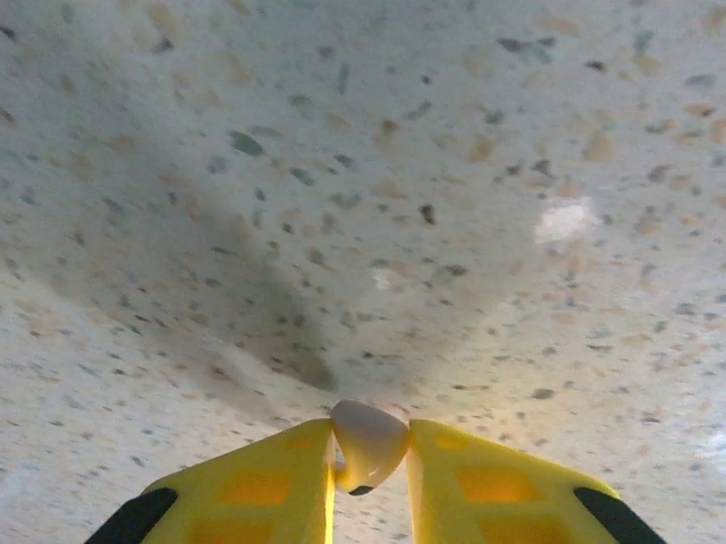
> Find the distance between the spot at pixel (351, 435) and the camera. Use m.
0.089 metres.
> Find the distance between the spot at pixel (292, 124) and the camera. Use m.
0.063 metres.
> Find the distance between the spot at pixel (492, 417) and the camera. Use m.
0.096 metres.
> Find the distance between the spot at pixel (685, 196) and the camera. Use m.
0.065 metres.
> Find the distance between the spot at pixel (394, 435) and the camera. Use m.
0.089 metres.
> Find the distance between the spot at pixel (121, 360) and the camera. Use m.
0.095 metres.
